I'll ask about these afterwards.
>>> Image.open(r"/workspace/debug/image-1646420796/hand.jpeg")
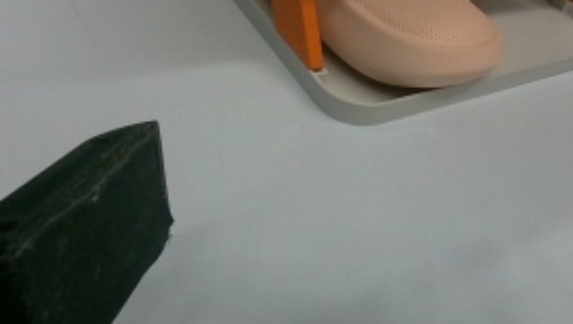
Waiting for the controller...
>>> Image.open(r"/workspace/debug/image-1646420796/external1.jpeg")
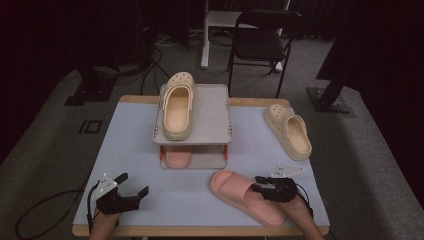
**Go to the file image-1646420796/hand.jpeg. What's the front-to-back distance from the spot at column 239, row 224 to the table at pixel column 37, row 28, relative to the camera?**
Estimated 6.7 centimeters.

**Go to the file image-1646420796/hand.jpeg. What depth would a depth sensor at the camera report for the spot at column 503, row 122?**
Depth: 21.8 centimeters.

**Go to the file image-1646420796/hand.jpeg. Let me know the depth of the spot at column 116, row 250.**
Estimated at 7.8 centimeters.

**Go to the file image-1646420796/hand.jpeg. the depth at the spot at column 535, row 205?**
18.0 centimeters or so.

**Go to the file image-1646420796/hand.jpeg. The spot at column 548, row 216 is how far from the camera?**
Around 17.7 centimeters.

